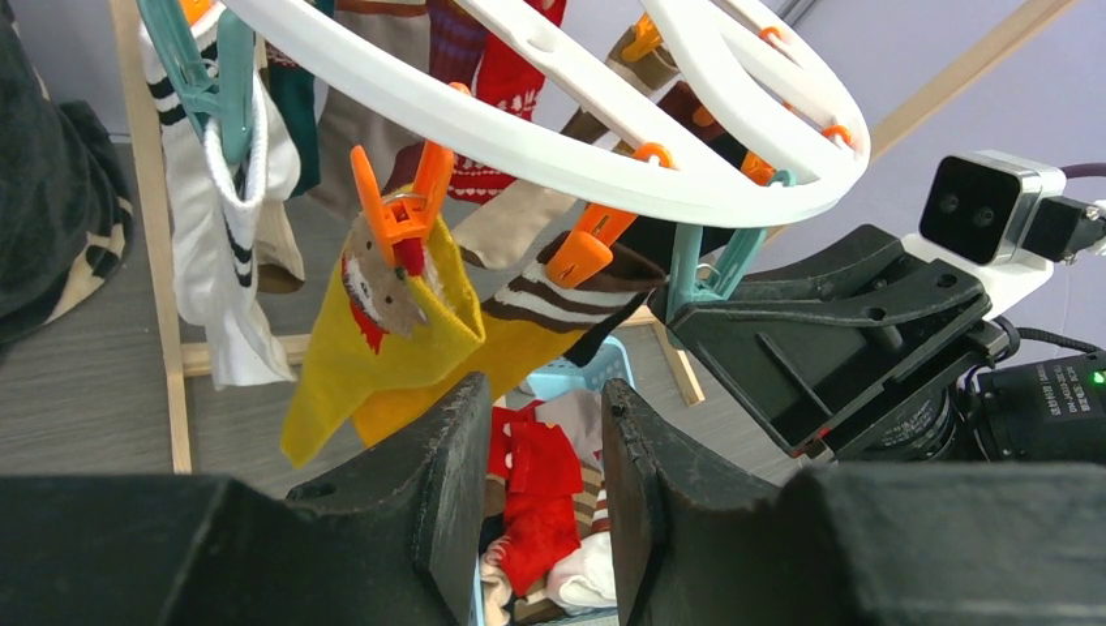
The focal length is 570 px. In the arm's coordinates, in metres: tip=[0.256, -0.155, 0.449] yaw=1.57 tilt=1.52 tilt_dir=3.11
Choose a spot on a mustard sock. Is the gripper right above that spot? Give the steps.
Mustard sock: pixel (539, 316)
Where the gripper would land: (312, 617)
Error right in the image ≈ 0.018 m
Error up in the image ≈ 0.055 m
Image right, in the arm's axes = (cos(yaw), sin(yaw)) = (cos(1.57), sin(1.57)) = (0.001, 1.000)
Image up, in the arm's axes = (-sin(yaw), cos(yaw)) = (-1.000, 0.001)
Move = error right · image right + error up · image up = 0.018 · (0.001, 1.000) + 0.055 · (-1.000, 0.001) = (-0.055, 0.018) m
Goal = tip + move = (0.256, -0.155) + (-0.055, 0.018) = (0.201, -0.137) m
Length of the move = √((-0.055)² + 0.018²) = 0.058 m
Lined up (within 0.02 m)? 0.058 ≥ 0.02, so no
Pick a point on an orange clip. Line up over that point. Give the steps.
Orange clip: pixel (586, 254)
Where the gripper would land: (312, 617)
Error right in the image ≈ 0.017 m
Error up in the image ≈ 0.056 m
Image right, in the arm's axes = (cos(yaw), sin(yaw)) = (cos(1.57), sin(1.57)) = (0.001, 1.000)
Image up, in the arm's axes = (-sin(yaw), cos(yaw)) = (-1.000, 0.001)
Move = error right · image right + error up · image up = 0.017 · (0.001, 1.000) + 0.056 · (-1.000, 0.001) = (-0.056, 0.017) m
Goal = tip + move = (0.256, -0.155) + (-0.056, 0.017) = (0.200, -0.138) m
Length of the move = √((-0.056)² + 0.017²) = 0.059 m
Lined up already (within 0.02 m)? 0.059 ≥ 0.02, so no
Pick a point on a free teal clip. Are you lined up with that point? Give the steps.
Free teal clip: pixel (217, 97)
Where the gripper would land: (312, 617)
Error right in the image ≈ -0.101 m
Error up in the image ≈ 0.070 m
Image right, in the arm's axes = (cos(yaw), sin(yaw)) = (cos(1.57), sin(1.57)) = (0.001, 1.000)
Image up, in the arm's axes = (-sin(yaw), cos(yaw)) = (-1.000, 0.001)
Move = error right · image right + error up · image up = -0.101 · (0.001, 1.000) + 0.070 · (-1.000, 0.001) = (-0.070, -0.101) m
Goal = tip + move = (0.256, -0.155) + (-0.070, -0.101) = (0.186, -0.256) m
Length of the move = √((-0.070)² + (-0.101)²) = 0.123 m
Lined up (within 0.02 m)? 0.123 ≥ 0.02, so no
